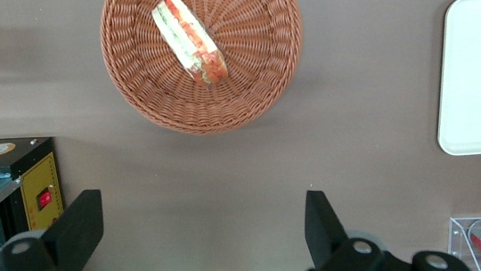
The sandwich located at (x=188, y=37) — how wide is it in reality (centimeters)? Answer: 5.3
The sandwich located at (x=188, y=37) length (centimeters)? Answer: 14.7
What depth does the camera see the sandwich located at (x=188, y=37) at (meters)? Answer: 0.460
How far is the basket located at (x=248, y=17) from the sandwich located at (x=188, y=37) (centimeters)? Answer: 12.0
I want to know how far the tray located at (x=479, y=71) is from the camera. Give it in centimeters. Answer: 56.2
